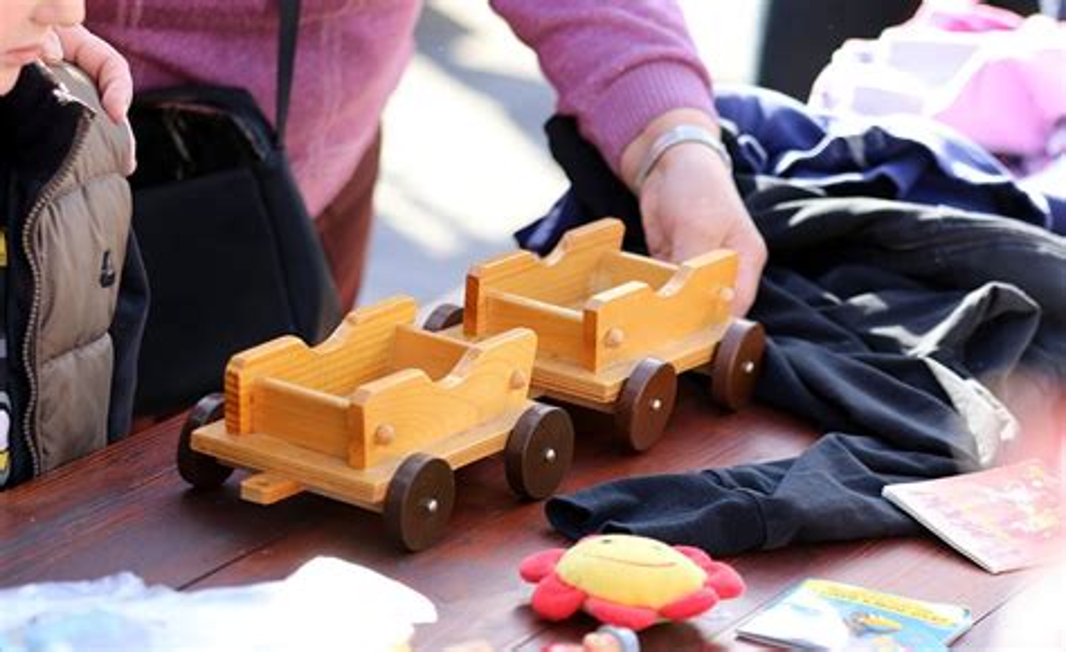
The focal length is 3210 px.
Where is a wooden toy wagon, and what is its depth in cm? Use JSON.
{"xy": [376, 419], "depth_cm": 187.6}
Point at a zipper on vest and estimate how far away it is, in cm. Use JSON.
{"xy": [37, 268], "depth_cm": 194.4}
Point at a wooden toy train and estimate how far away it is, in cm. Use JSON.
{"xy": [475, 383], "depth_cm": 195.3}
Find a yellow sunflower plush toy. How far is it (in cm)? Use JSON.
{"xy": [628, 581], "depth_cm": 180.0}
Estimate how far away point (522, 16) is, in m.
2.422
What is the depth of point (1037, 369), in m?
2.178
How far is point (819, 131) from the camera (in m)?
2.398
